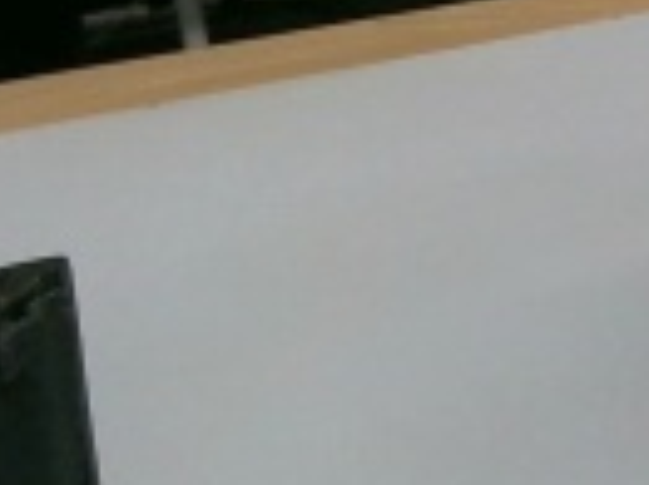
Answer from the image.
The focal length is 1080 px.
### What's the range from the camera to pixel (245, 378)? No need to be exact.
Roughly 11 inches.

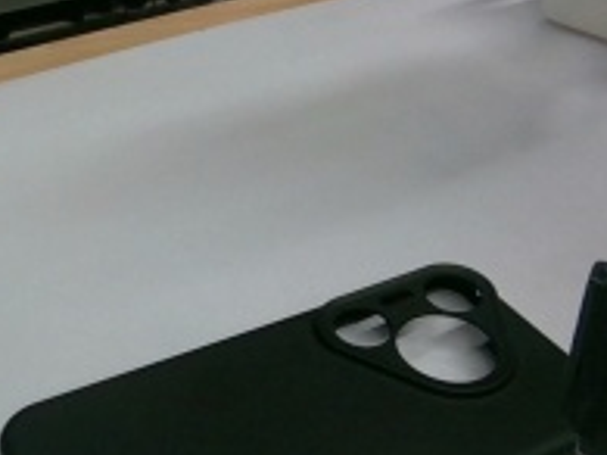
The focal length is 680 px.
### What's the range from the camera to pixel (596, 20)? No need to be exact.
Roughly 18 inches.

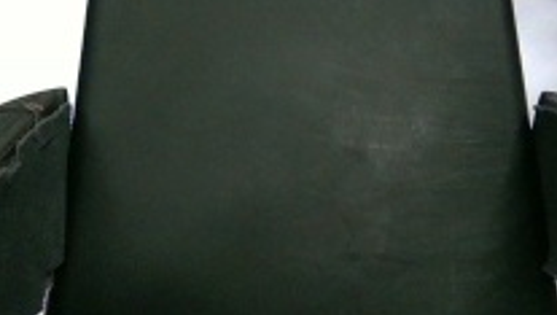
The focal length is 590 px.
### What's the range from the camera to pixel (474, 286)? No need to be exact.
Roughly 4 inches.

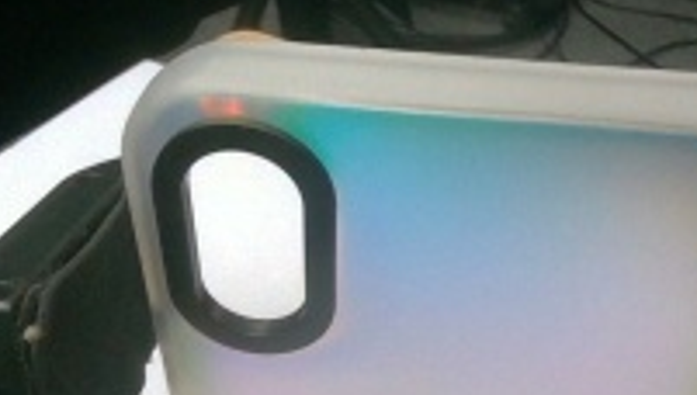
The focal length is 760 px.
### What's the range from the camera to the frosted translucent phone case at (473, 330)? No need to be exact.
Roughly 3 inches.

